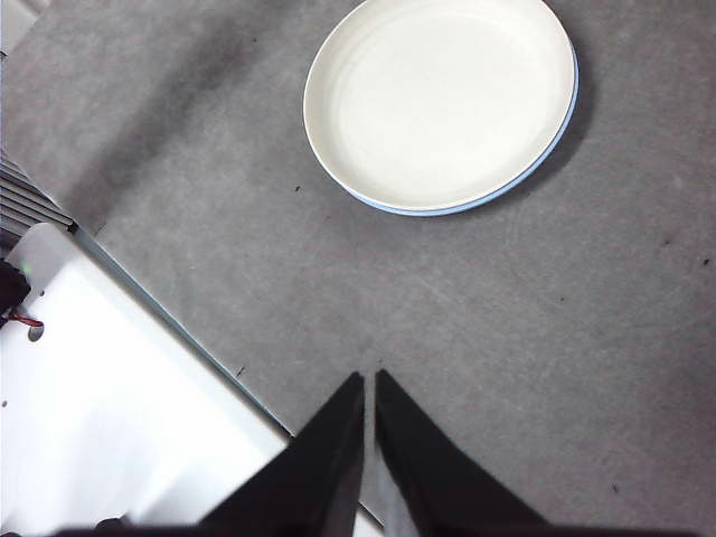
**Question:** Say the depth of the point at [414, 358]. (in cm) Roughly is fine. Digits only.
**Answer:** 35

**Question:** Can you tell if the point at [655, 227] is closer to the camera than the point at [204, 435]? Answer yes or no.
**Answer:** yes

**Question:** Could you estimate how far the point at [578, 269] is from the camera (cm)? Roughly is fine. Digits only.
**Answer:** 33

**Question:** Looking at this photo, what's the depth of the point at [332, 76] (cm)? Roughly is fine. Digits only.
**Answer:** 44

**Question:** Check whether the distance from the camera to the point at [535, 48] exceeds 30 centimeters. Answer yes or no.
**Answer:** yes

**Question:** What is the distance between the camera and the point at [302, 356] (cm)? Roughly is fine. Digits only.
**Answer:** 38

